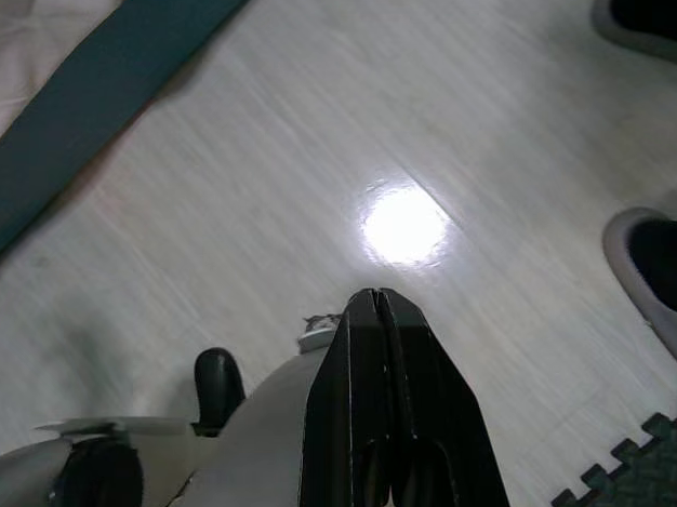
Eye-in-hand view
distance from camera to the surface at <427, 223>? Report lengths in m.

0.610 m

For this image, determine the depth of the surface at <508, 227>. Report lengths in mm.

594 mm

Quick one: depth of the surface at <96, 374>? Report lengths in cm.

66.9 cm

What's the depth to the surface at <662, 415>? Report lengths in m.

0.560 m

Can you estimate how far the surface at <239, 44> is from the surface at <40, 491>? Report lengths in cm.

59.3 cm

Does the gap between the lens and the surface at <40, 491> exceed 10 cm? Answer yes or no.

Yes

